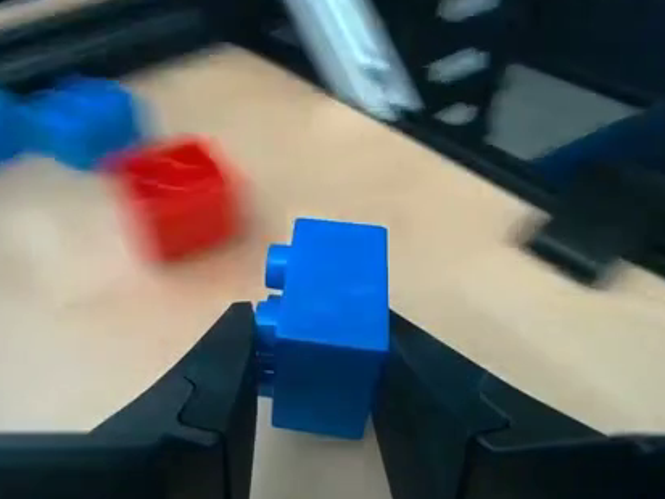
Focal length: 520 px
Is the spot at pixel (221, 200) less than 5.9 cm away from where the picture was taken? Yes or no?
no

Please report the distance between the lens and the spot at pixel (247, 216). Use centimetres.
around 16.8 cm

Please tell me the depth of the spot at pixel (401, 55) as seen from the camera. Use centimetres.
around 34.2 cm

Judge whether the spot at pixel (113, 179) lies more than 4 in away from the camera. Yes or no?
yes

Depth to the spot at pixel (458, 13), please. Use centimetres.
around 35.2 cm

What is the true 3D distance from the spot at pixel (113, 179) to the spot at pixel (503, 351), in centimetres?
around 14.2 cm

